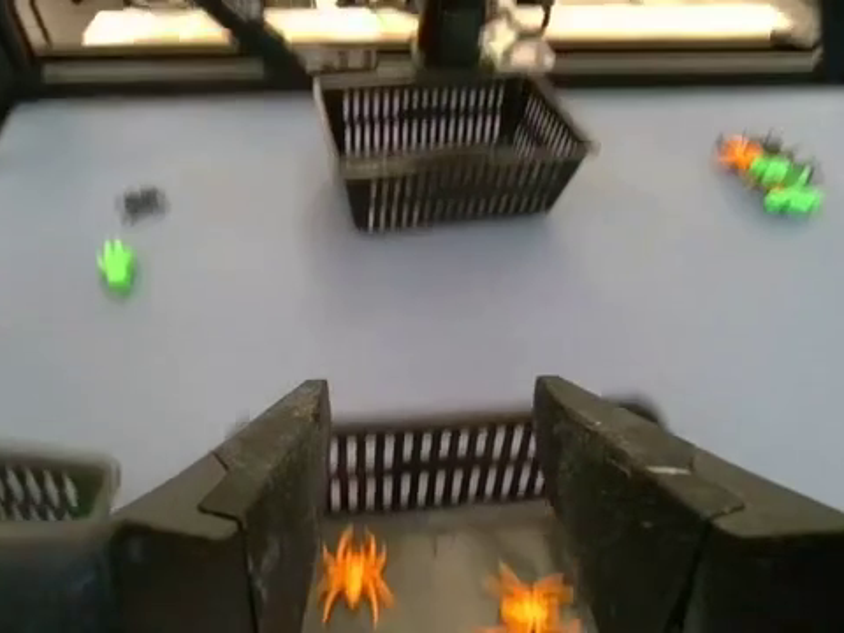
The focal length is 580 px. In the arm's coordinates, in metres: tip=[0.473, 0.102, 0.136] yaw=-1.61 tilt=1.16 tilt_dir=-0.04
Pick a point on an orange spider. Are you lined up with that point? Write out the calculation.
Orange spider: at (350, 577)
Going straight down, the gripper lands: below the picture
Gap right in the picture ≈ -0.019 m
Gap up in the picture ≈ 0.020 m
Picture right, in the arm's axes = (cos(yaw), sin(yaw)) = (cos(-1.61), sin(-1.61)) = (-0.039, -0.999)
Picture up, in the arm's axes = (-sin(yaw), cos(yaw)) = (0.999, -0.039)
Move = gap right · picture right + gap up · picture up = -0.019 · (-0.039, -0.999) + 0.020 · (0.999, -0.039) = (0.021, 0.018) m
Goal = tip + move = (0.473, 0.102) + (0.021, 0.018) = (0.494, 0.120) m
Length of the move = √(0.021² + 0.018²) = 0.028 m
Lined up (within 0.02 m)? 0.028 ≥ 0.02, so no
